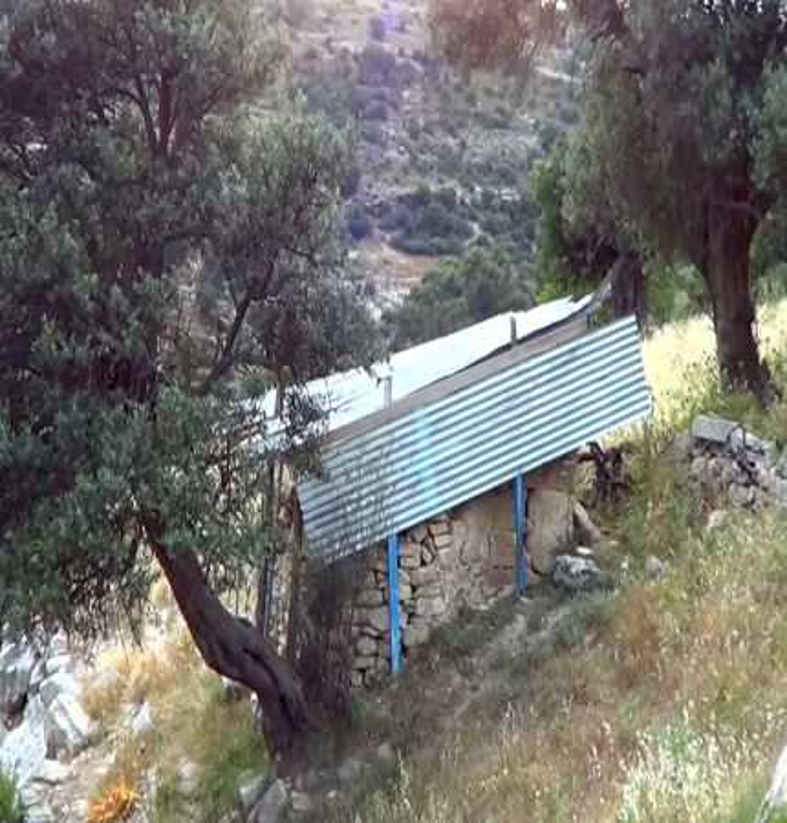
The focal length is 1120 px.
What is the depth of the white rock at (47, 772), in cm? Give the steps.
Edge pixels: (32, 775), (68, 775)
Actual size ≈ 37.7 cm
Size in the image = 68 − 32 = 36 px
Depth = focal length × actual size / size in the image = 1120 × 37.7 / 36 = 1172.9 cm
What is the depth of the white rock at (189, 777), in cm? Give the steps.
Edge pixels: (185, 759), (190, 794)
Actual size ≈ 33.1 cm
Size in the image = √((190 − 185)² + (794 − 759)²) = 35 px
Depth = focal length × actual size / size in the image = 1120 × 33.1 / 35 = 1059.2 cm
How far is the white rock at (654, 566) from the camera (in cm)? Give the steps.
Edge pixels: (653, 555), (653, 578)
Actual size ≈ 21.7 cm
Size in the image = 578 − 555 = 23 px
Depth = focal length × actual size / size in the image = 1120 × 21.7 / 23 = 1056.7 cm
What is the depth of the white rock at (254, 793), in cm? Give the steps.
Edge pixels: (265, 774), (243, 810)
Actual size ≈ 36.8 cm
Size in the image = √((265 − 243)² + (810 − 774)²) = 42 px
Depth = focal length × actual size / size in the image = 1120 × 36.8 / 42 = 981.3 cm
